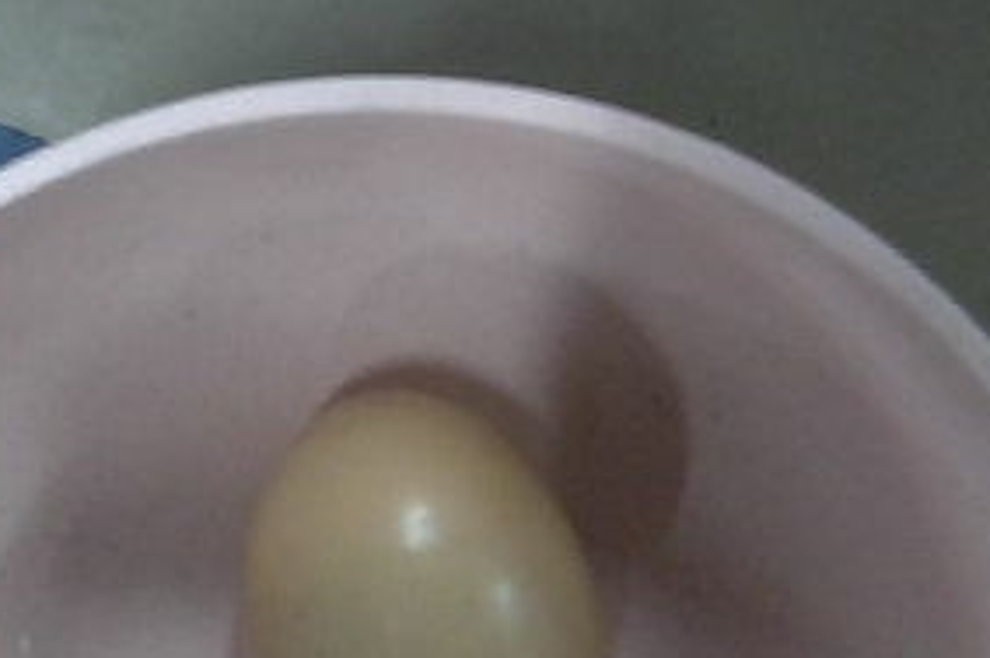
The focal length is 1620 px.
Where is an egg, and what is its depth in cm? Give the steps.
Position in the image: (421, 617)
Edges: (246, 631), (603, 631)
Apparent size = 603 − 246 = 357 px
True size ≈ 4.1 cm
Distance = focal length × true size / apparent size = 1620 × 4.1 / 357 = 18.6 cm
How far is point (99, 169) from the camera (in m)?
0.147
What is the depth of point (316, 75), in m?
0.212
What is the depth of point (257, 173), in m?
0.167
